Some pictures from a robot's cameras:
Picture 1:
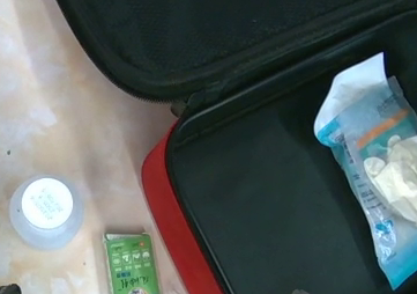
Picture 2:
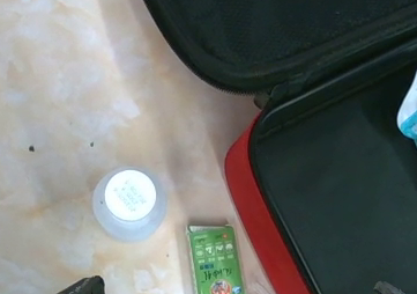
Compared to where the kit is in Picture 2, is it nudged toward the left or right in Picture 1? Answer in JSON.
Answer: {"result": "left"}
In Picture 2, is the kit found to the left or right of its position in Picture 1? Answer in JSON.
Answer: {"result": "right"}
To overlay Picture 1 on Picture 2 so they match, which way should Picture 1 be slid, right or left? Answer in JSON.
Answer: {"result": "right"}
